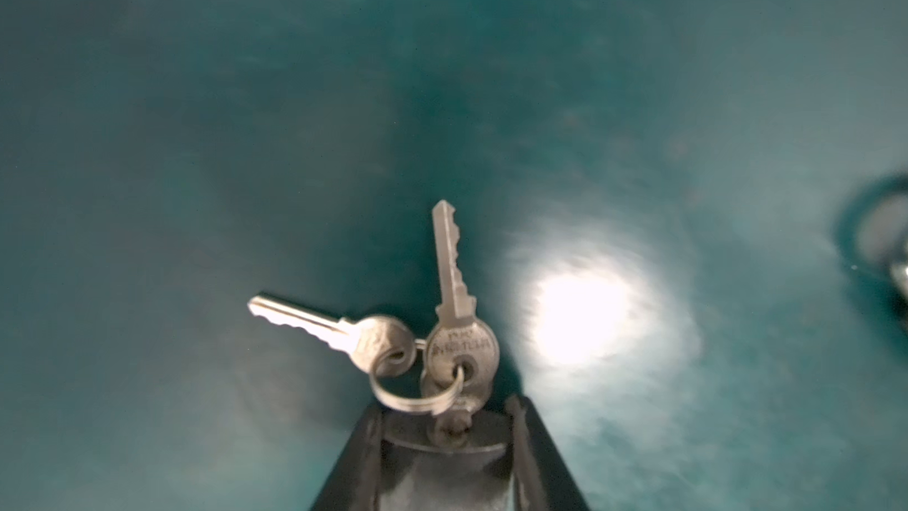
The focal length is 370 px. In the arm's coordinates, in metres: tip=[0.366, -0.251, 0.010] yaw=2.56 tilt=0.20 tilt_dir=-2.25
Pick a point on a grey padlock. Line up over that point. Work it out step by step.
Grey padlock: pixel (445, 487)
Spot straight below the gripper: (437, 429)
Error right in the image ≈ 0.002 m
Error up in the image ≈ -0.001 m
Image right, in the arm's axes = (cos(yaw), sin(yaw)) = (cos(2.56), sin(2.56)) = (-0.836, 0.549)
Image up, in the arm's axes = (-sin(yaw), cos(yaw)) = (-0.549, -0.836)
Move = error right × image right + error up × image up = 0.002 × (-0.836, 0.549) + (-0.001) × (-0.549, -0.836) = (-0.001, 0.002) m
New position = tip + move = (0.366, -0.251) + (-0.001, 0.002) = (0.365, -0.249) m
Length of the move = √((-0.001)² + 0.002²) = 0.002 m
Lined up before the move (within 0.02 m)? 0.002 < 0.02, so yes
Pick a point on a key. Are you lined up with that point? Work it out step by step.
Key: pixel (372, 336)
Spot straight below the gripper: (437, 429)
Error right in the image ≈ -0.015 m
Error up in the image ≈ 0.023 m
Image right, in the arm's axes = (cos(yaw), sin(yaw)) = (cos(2.56), sin(2.56)) = (-0.836, 0.549)
Image up, in the arm's axes = (-sin(yaw), cos(yaw)) = (-0.549, -0.836)
Move = error right × image right + error up × image up = -0.015 × (-0.836, 0.549) + 0.023 × (-0.549, -0.836) = (0.000, -0.027) m
New position = tip + move = (0.366, -0.251) + (0.000, -0.027) = (0.366, -0.278) m
Length of the move = √(0.000² + (-0.027)²) = 0.027 m
Lined up (within 0.02 m)? 0.027 ≥ 0.02, so no
